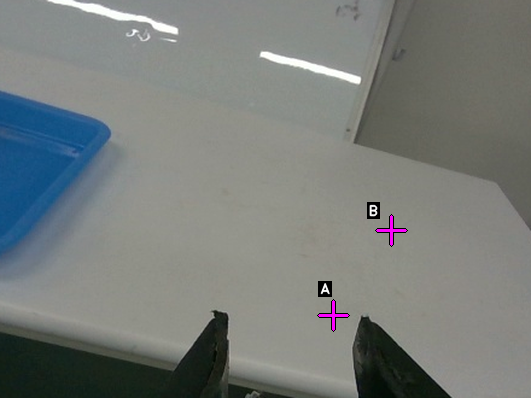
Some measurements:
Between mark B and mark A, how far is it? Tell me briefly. The Euclidean distance from mark A to mark B measures 195 mm.
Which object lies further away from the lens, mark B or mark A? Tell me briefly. Of mark B and mark A, the camera is farther from mark B.
